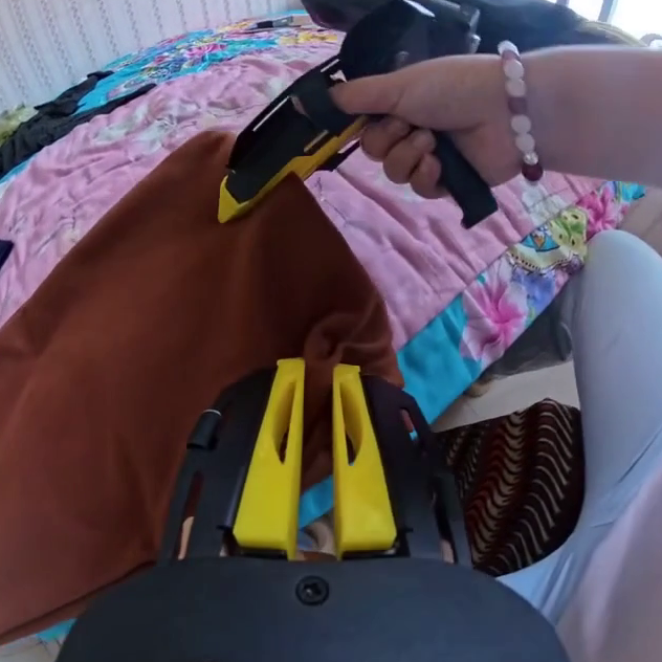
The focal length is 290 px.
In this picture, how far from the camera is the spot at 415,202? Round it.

about 30 cm

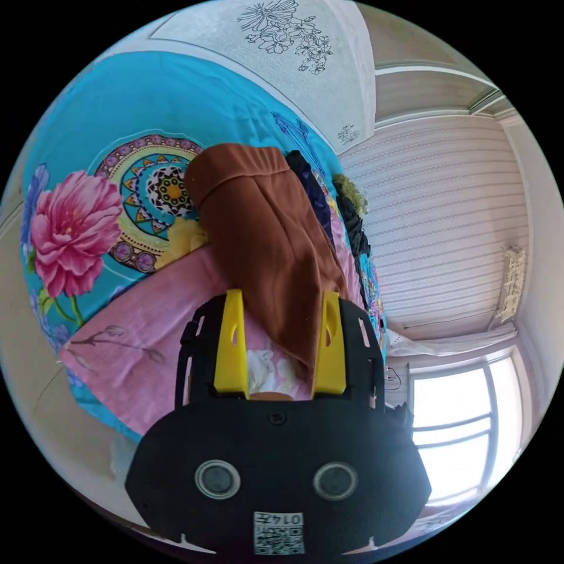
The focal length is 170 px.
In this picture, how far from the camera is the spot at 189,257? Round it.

about 15 cm

